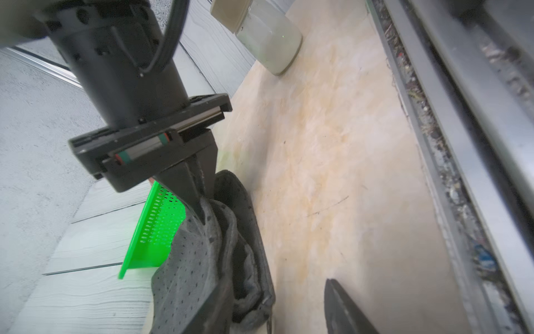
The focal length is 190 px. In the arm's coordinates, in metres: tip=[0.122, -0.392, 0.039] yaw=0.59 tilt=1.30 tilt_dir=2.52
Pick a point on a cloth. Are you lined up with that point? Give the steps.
Cloth: pixel (217, 249)
Spot straight below the gripper: (311, 285)
Error right in the picture ≈ -0.062 m
Error up in the picture ≈ 0.027 m
Picture right, in the arm's axes = (cos(yaw), sin(yaw)) = (cos(0.59), sin(0.59)) = (0.831, 0.556)
Picture up, in the arm's axes = (-sin(yaw), cos(yaw)) = (-0.556, 0.831)
Move = error right × picture right + error up × picture up = -0.062 × (0.831, 0.556) + 0.027 × (-0.556, 0.831) = (-0.067, -0.012) m
Goal = tip + move = (0.122, -0.392) + (-0.067, -0.012) = (0.055, -0.404) m
Length of the move = √((-0.067)² + (-0.012)²) = 0.068 m
Lined up (within 0.02 m)? 0.068 ≥ 0.02, so no
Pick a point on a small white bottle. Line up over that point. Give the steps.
Small white bottle: pixel (266, 31)
Spot straight below the gripper: (311, 285)
Error right in the picture ≈ 0.012 m, after correcting for the viewing angle (in raw pixels, the point is left of the landing spot)
Error up in the picture ≈ 0.265 m
Picture right, in the arm's axes = (cos(yaw), sin(yaw)) = (cos(0.59), sin(0.59)) = (0.831, 0.556)
Picture up, in the arm's axes = (-sin(yaw), cos(yaw)) = (-0.556, 0.831)
Move = error right × picture right + error up × picture up = 0.012 × (0.831, 0.556) + 0.265 × (-0.556, 0.831) = (-0.137, 0.227) m
Goal = tip + move = (0.122, -0.392) + (-0.137, 0.227) = (-0.015, -0.165) m
Length of the move = √((-0.137)² + 0.227²) = 0.265 m
Already lined up (within 0.02 m)? 0.265 ≥ 0.02, so no
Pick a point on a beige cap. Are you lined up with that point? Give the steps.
Beige cap: pixel (229, 10)
Spot straight below the gripper: (311, 285)
Error right in the picture ≈ 0.002 m
Error up in the picture ≈ 0.265 m
Picture right, in the arm's axes = (cos(yaw), sin(yaw)) = (cos(0.59), sin(0.59)) = (0.831, 0.556)
Picture up, in the arm's axes = (-sin(yaw), cos(yaw)) = (-0.556, 0.831)
Move = error right × picture right + error up × picture up = 0.002 × (0.831, 0.556) + 0.265 × (-0.556, 0.831) = (-0.146, 0.221) m
Goal = tip + move = (0.122, -0.392) + (-0.146, 0.221) = (-0.024, -0.171) m
Length of the move = √((-0.146)² + 0.221²) = 0.265 m
Lined up (within 0.02 m)? 0.265 ≥ 0.02, so no
